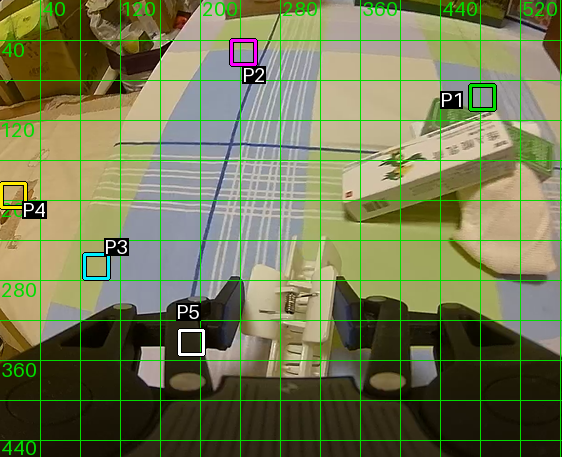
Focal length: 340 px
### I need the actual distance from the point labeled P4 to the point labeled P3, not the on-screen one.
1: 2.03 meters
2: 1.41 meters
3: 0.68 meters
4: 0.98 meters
3

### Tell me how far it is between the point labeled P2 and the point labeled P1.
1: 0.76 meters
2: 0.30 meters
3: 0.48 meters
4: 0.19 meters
2

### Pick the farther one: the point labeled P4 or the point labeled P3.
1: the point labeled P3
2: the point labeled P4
2

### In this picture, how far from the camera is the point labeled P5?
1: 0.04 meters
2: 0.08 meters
2

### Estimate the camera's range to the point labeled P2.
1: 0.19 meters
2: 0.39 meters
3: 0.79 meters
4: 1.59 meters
2

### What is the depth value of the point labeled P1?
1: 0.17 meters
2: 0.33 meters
2

